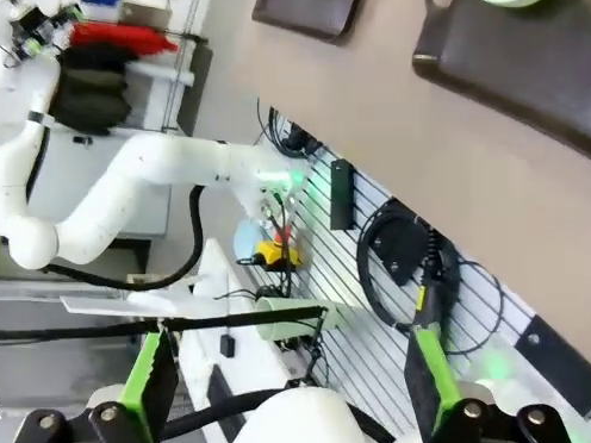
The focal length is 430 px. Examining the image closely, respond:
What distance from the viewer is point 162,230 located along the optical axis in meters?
4.62

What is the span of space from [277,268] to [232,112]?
2.46 m

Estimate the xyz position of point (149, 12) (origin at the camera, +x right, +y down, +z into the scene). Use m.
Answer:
(-1.435, -2.083, 3.782)

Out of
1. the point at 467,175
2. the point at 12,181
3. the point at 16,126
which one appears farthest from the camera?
the point at 16,126

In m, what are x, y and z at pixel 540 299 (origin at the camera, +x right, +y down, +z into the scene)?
(0.246, 0.077, 0.382)

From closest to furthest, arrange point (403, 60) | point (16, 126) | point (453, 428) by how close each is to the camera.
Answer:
point (453, 428)
point (403, 60)
point (16, 126)

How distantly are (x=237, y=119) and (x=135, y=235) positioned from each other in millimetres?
2074

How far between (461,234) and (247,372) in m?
0.80

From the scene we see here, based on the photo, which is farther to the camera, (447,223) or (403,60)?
(403,60)

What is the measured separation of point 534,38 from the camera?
385 millimetres

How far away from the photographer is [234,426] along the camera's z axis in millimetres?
1127

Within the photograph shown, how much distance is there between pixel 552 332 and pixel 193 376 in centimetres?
125.7

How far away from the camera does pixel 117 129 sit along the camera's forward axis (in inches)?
160.26

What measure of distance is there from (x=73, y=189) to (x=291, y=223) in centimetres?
371.6

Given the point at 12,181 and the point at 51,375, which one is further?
the point at 51,375

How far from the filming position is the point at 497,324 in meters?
0.57

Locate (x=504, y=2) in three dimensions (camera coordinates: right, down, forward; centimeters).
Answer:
(21.0, -21.9, 36.0)

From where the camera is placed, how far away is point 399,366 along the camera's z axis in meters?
0.73

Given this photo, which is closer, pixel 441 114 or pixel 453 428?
pixel 453 428

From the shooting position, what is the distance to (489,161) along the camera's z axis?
44.7cm

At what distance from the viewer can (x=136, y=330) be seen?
24.24 inches

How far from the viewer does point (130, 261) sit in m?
5.31

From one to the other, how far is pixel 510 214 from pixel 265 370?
0.77 metres
